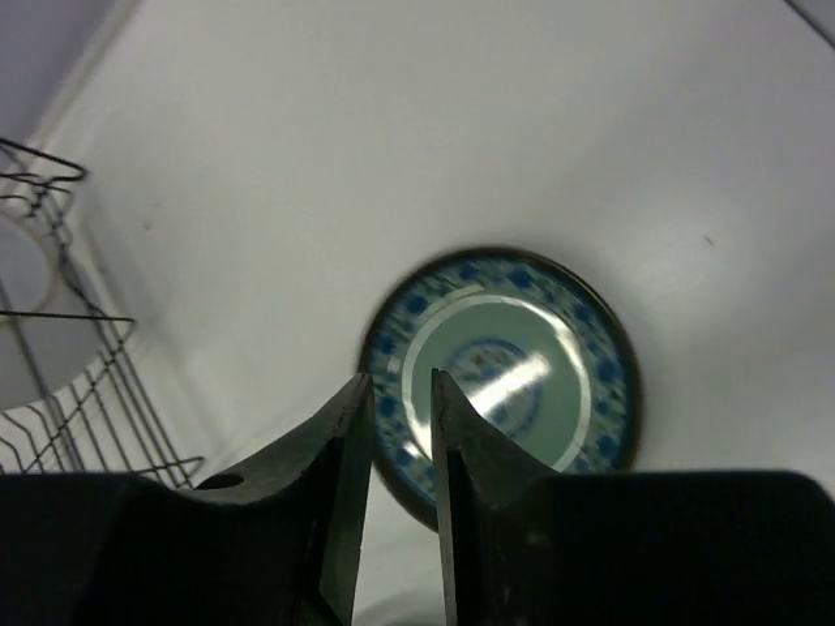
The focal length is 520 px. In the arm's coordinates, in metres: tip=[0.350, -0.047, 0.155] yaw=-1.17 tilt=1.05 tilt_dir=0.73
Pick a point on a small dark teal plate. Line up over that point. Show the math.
Small dark teal plate: pixel (502, 371)
Spot straight below the gripper: (539, 371)
Gap right in the image ≈ -0.018 m
Gap up in the image ≈ 0.000 m
Image right, in the arm's axes = (cos(yaw), sin(yaw)) = (cos(-1.17), sin(-1.17)) = (0.390, -0.921)
Image up, in the arm's axes = (-sin(yaw), cos(yaw)) = (0.921, 0.390)
Move = gap right × image right + gap up × image up = -0.018 × (0.390, -0.921) + 0.000 × (0.921, 0.390) = (-0.007, 0.017) m
New position = tip + move = (0.350, -0.047) + (-0.007, 0.017) = (0.343, -0.030) m
Distance to move = √((-0.007)² + 0.017²) = 0.018 m
Lined up before the move (within 0.02 m)? 0.018 < 0.02, so yes
